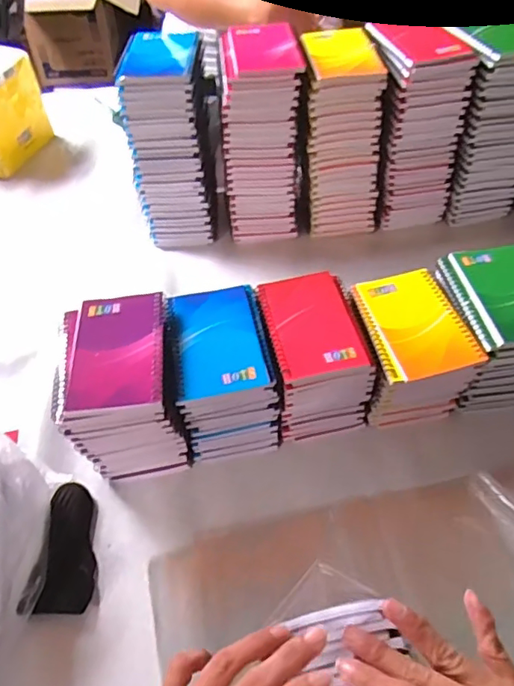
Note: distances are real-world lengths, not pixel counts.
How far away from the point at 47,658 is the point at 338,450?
12.51 inches

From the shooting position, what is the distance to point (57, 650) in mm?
445

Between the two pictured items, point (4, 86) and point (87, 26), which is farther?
point (87, 26)

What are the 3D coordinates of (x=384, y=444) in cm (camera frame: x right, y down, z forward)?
(13.4, 10.7, 56.5)

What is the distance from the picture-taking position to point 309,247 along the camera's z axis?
0.778 metres

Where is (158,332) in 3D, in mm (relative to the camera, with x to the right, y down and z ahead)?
(-92, -9, 495)

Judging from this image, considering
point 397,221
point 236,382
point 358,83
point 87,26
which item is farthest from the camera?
point 87,26

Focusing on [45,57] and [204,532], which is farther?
[45,57]

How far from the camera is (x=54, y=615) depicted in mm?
459

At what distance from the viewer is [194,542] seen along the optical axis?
0.507 meters

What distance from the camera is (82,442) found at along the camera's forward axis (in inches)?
18.89

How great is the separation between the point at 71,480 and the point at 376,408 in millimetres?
324

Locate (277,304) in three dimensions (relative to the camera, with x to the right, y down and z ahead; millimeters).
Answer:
(21, -39, 547)

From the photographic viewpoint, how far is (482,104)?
0.661 metres

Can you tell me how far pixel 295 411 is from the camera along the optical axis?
0.539m

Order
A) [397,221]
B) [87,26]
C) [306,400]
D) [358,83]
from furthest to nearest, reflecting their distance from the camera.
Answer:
[87,26]
[397,221]
[358,83]
[306,400]

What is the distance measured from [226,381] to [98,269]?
0.373 metres

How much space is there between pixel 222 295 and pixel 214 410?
0.404 ft

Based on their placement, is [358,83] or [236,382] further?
[358,83]

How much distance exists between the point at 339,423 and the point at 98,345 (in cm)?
26.0

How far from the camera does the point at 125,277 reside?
755mm

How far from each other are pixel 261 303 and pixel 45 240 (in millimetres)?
409

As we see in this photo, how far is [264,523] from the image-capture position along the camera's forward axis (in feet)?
1.678
